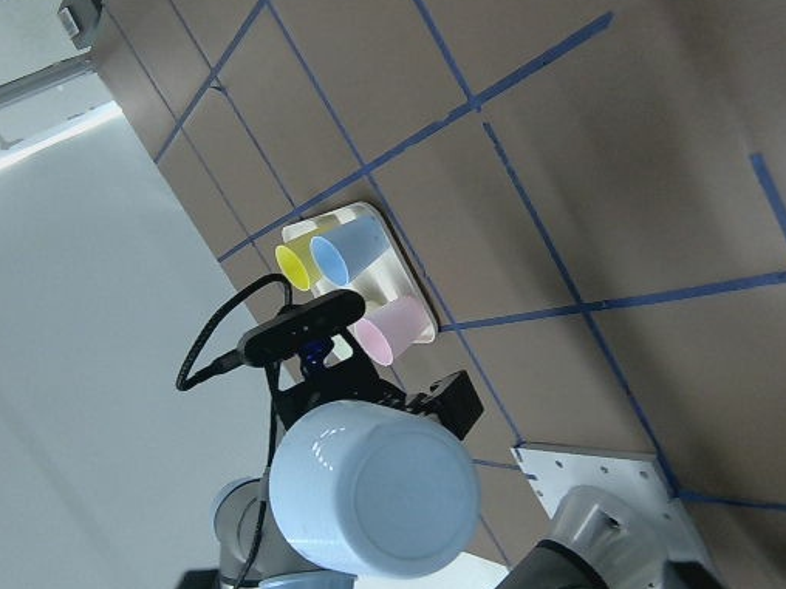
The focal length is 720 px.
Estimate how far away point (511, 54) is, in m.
0.65
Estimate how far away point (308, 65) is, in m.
0.89
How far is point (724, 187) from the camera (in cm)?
55.8
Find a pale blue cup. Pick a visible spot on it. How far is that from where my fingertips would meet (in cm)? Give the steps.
Where the fingertips would meet: pixel (438, 582), depth ≈ 16.0 cm
Pale blue cup: pixel (348, 246), depth ≈ 92.6 cm
Forward = object depth - fingertip depth = 92.6 - 16.0 = 76.6 cm
Right of the fingertips ≈ -5.9 cm
Down from the fingertips ≈ -15.7 cm
Total distance = √(forward² + right² + down²) = √(76.6² + (-5.9)² + (-15.7)²) = 78.4 cm
